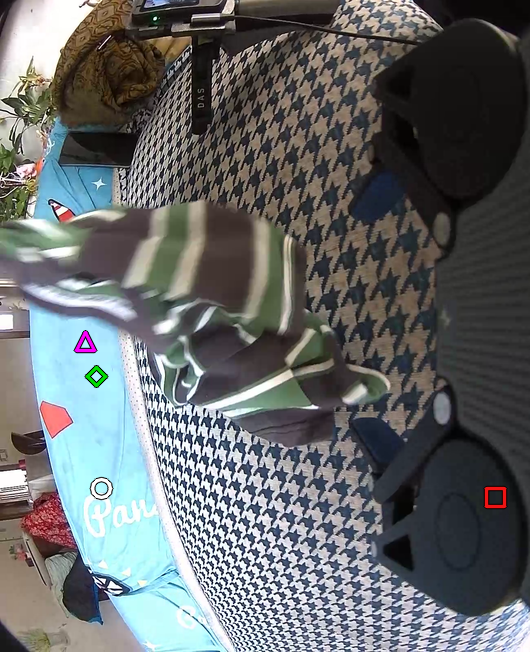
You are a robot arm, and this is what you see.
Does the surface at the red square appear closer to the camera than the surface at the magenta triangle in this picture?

yes

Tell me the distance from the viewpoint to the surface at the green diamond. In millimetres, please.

425 mm

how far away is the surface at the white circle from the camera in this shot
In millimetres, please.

385 mm

